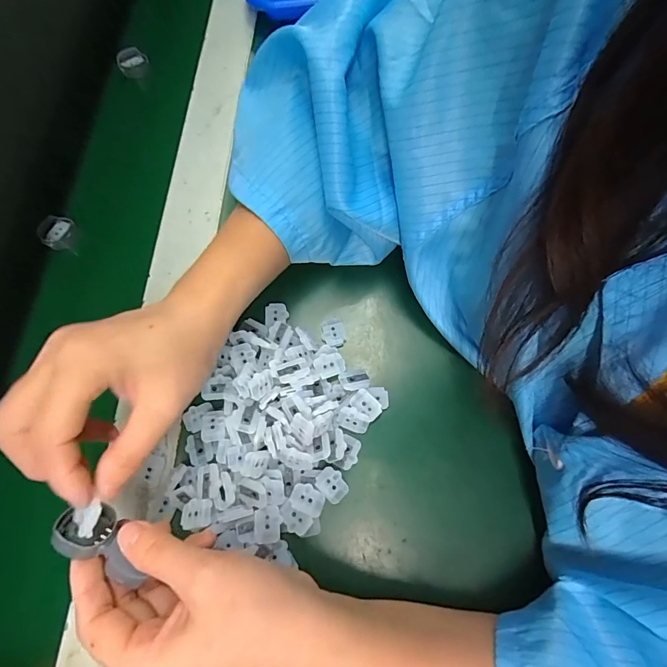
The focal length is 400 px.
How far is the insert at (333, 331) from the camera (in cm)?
30.0
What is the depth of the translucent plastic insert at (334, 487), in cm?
26.4
